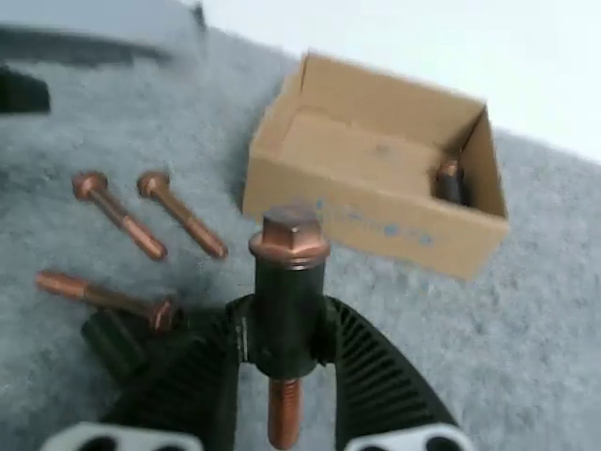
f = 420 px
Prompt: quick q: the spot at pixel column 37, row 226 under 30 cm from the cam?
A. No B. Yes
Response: B.

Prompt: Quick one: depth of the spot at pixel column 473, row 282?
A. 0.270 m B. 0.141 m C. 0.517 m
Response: A.

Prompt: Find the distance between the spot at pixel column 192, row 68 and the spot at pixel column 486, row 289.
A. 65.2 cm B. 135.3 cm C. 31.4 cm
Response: C.

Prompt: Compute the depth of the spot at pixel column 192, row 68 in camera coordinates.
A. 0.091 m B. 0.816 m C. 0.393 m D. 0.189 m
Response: C.

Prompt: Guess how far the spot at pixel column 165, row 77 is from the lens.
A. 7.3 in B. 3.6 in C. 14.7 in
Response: C.

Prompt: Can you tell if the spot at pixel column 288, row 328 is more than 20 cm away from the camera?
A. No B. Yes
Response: A.

